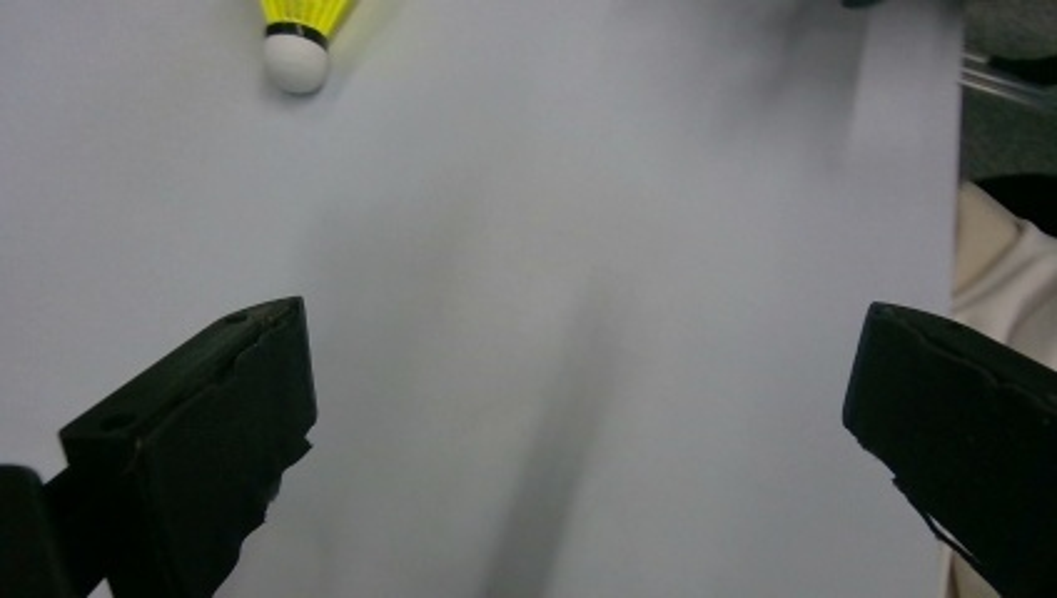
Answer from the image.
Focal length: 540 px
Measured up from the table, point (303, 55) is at 21 mm.
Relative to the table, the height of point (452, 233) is 0 mm.
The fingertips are 96 mm off the table.
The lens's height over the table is 205 mm.
